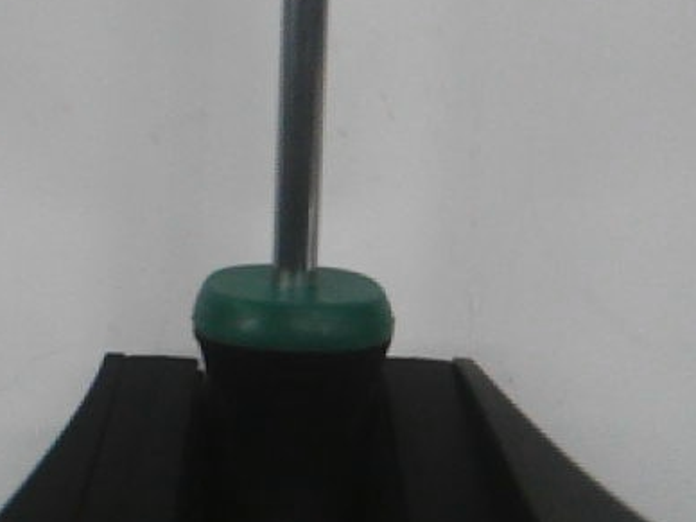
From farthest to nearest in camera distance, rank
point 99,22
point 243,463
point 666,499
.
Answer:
1. point 666,499
2. point 99,22
3. point 243,463

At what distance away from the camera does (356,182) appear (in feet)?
0.517

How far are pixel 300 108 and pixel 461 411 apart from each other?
0.137 ft

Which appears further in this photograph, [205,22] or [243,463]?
[205,22]

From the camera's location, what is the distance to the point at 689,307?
0.165 meters

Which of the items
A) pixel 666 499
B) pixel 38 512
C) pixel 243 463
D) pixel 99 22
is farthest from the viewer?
pixel 666 499

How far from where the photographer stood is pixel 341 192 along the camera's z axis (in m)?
0.158

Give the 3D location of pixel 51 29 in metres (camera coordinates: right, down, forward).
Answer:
(-0.052, -0.040, 0.149)

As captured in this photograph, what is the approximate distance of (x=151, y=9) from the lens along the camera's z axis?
0.491ft

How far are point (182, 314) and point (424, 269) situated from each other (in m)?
0.045

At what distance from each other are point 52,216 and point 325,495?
7.9 cm

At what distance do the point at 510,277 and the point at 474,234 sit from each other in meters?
0.010

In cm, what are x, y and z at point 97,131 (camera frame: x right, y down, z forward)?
(-4.4, -2.3, 15.3)

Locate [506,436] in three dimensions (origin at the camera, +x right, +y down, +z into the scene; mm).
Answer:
(17, 19, 99)

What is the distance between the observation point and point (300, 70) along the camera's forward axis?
0.108 metres

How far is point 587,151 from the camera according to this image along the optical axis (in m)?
0.159

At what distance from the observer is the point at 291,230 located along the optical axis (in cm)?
11.1

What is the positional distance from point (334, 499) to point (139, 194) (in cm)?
7.3

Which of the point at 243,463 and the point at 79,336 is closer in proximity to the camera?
the point at 243,463

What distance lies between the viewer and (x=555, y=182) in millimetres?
160

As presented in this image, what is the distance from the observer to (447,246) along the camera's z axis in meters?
0.161

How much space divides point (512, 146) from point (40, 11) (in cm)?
8.6

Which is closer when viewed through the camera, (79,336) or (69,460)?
(69,460)
